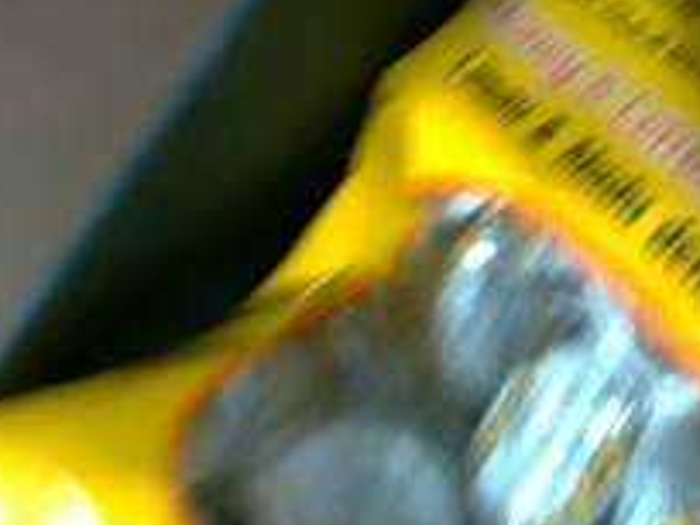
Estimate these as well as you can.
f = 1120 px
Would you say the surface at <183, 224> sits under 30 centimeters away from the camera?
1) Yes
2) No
1)

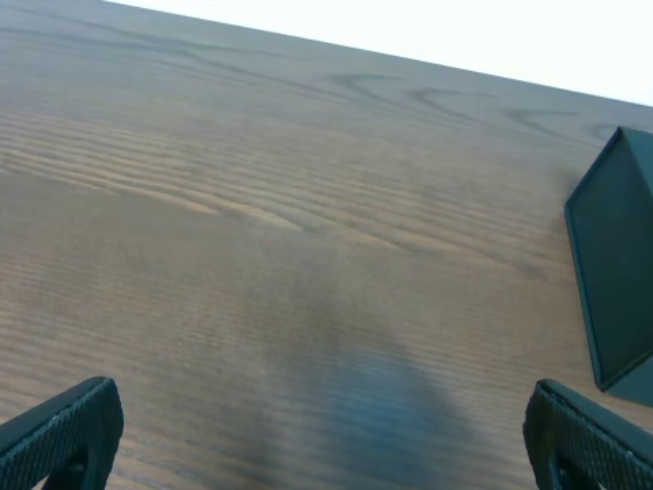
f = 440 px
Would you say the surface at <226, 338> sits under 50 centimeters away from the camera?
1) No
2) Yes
2)

